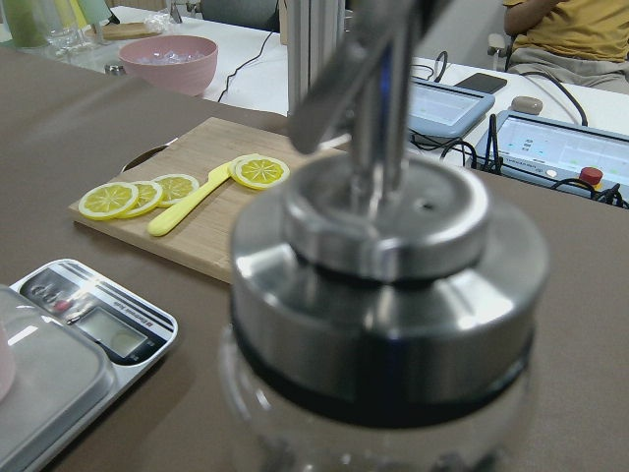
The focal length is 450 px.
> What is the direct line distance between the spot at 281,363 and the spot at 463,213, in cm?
9.1 centimeters
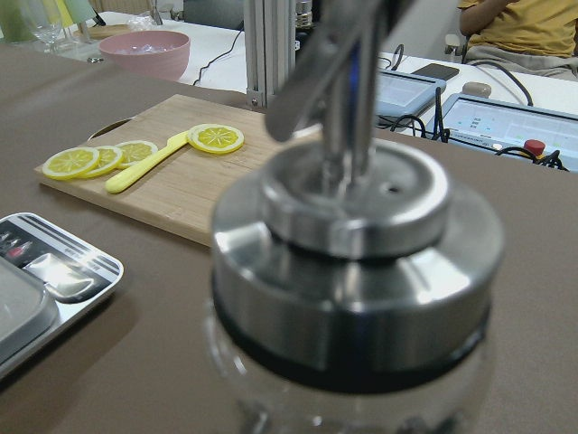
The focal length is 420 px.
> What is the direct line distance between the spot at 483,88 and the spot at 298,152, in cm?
85.8 centimeters
